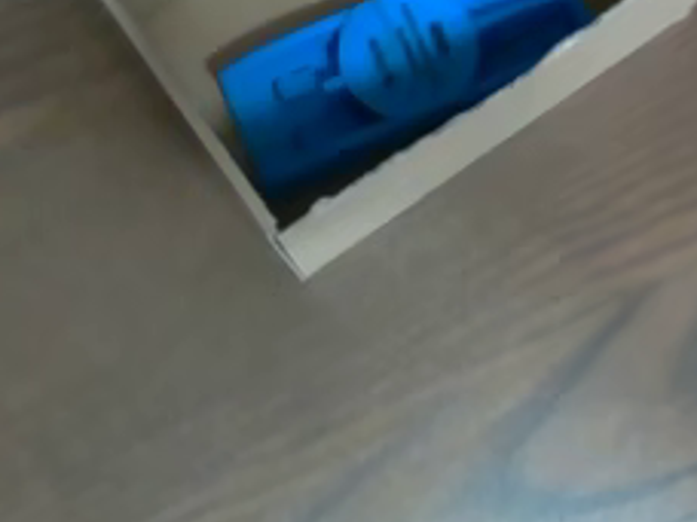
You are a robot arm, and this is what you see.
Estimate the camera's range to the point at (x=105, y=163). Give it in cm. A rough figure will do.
42 centimeters
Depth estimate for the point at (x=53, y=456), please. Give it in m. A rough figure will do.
0.40 meters
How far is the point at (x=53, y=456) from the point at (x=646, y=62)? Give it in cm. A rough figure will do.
29 centimeters
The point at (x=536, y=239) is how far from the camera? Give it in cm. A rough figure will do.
40 centimeters
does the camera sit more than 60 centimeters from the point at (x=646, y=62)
No
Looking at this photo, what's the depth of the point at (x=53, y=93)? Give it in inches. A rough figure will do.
17 inches
